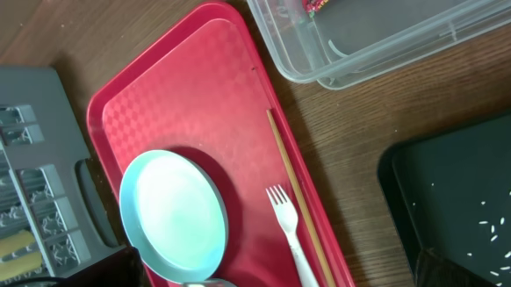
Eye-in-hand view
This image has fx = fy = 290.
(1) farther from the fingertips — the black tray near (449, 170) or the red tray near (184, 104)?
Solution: the red tray
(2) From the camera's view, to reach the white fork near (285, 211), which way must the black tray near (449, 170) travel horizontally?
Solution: left
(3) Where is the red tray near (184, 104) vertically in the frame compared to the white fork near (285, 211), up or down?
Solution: up
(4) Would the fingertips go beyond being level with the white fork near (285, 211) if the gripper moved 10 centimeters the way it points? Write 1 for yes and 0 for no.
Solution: 0
